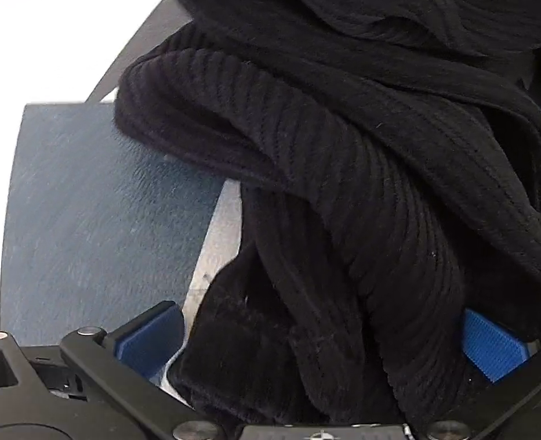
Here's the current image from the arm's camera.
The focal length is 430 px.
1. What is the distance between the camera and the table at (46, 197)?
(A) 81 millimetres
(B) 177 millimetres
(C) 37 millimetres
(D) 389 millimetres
(B)
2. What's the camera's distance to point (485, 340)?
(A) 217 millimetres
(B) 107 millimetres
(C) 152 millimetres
(B)
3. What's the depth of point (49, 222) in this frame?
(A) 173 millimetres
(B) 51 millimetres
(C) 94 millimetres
(A)
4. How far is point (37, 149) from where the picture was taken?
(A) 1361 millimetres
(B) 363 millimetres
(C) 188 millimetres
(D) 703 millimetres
(C)
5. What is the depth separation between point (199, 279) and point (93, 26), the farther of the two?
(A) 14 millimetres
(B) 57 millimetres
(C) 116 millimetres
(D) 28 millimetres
(B)
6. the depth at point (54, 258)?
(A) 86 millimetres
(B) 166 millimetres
(B)
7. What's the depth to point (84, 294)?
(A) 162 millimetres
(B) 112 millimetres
(A)
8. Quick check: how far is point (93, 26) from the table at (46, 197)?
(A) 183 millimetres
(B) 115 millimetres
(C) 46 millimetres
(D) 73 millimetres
(B)
